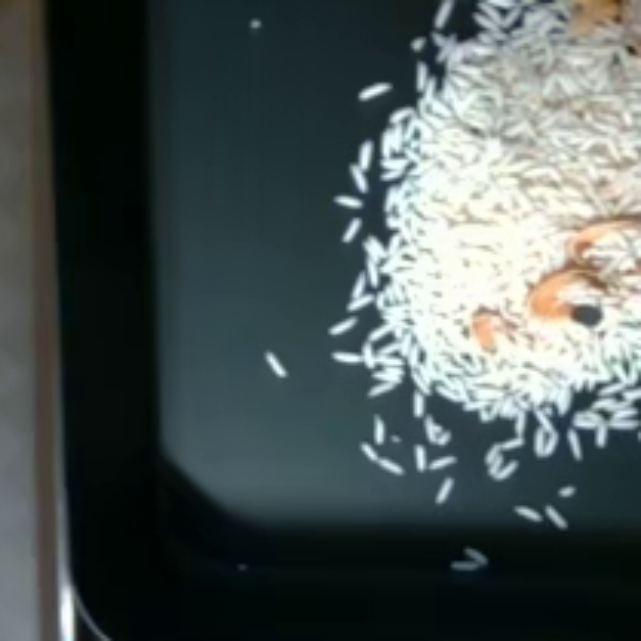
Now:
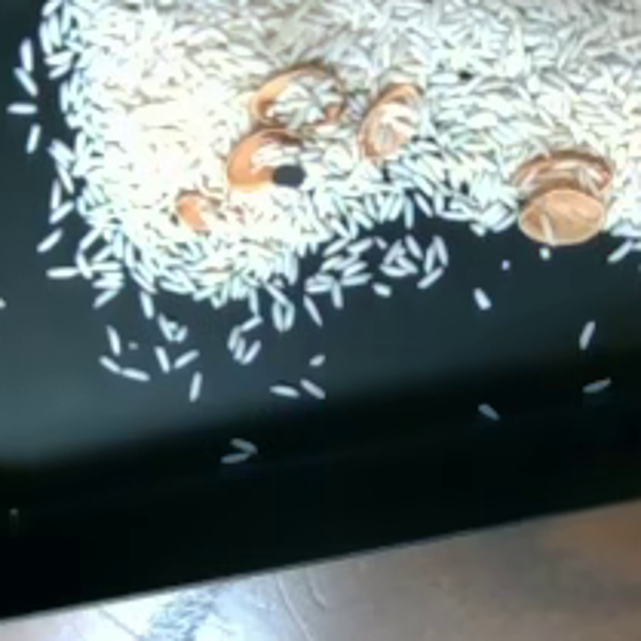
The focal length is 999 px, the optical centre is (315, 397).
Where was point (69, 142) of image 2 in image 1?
[383, 240]
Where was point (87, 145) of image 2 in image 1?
[400, 247]
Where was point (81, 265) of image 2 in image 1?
[366, 354]
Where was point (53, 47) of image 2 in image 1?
[392, 152]
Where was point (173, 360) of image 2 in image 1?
[430, 461]
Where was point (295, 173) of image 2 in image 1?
[593, 314]
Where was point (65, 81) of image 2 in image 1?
[395, 185]
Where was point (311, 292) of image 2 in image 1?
[577, 426]
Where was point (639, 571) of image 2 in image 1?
out of view
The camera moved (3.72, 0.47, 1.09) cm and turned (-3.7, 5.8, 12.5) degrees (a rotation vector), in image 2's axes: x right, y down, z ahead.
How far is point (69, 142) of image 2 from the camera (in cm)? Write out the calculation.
In image 1: (383, 240)
Lens distortion: small
Corrected for the turn = (383, 240) rotated by (3.7, -5.8, -12.5) degrees = (240, 173)
Disparity in x = 240 - 69 = 171 px
Pixels from centre = 240 - 315 = -75 px
Depth = (focal length * move right - pixels from centre * move ahead) / disparity = (999 * 3.72 - (-75) * 1.09) / 171 = (3716.28 - (-81.75)) / 171 = 3798.03 / 171 = 22.2 cm
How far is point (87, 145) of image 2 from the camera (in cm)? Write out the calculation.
In image 1: (400, 247)
Lens distortion: small
Corrected for the turn = (400, 247) rotated by (3.7, -5.8, -12.5) degrees = (258, 177)
Disparity in x = 258 - 87 = 171 px
Pixels from centre = 258 - 315 = -57 px
Depth = (focal length * move right - pixels from centre * move ahead) / disparity = (999 * 3.72 - (-57) * 1.09) / 171 = (3716.28 - (-62.13)) / 171 = 3778.41 / 171 = 22.1 cm
